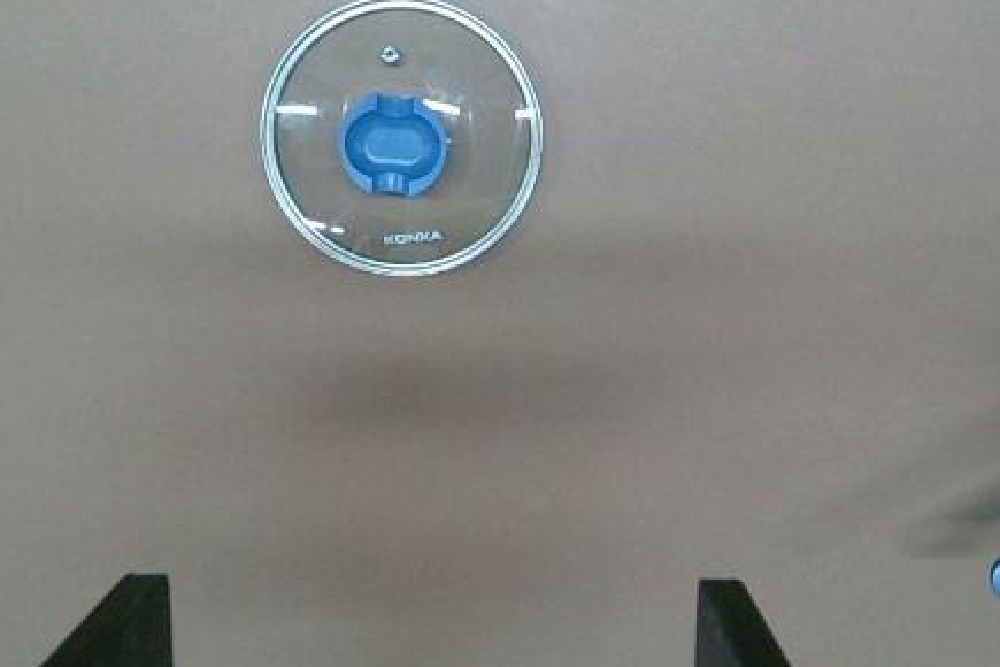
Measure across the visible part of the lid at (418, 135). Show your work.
Physical size ≈ 17.0 cm
Opposite edges: (263, 135), (541, 135)
Size in the image = 541 - 263 = 278 px
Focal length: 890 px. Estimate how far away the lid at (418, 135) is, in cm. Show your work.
Distance = focal length * physical size / size in the image = 890 * 17.0 / 278 = 54.4 cm
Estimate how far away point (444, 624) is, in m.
0.620
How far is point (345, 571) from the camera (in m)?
0.610
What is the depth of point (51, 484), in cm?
59.3
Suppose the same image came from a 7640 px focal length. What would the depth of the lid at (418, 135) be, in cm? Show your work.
Distance = focal length * physical size / size in the image = 7640 * 17.0 / 278 = 467.2 cm
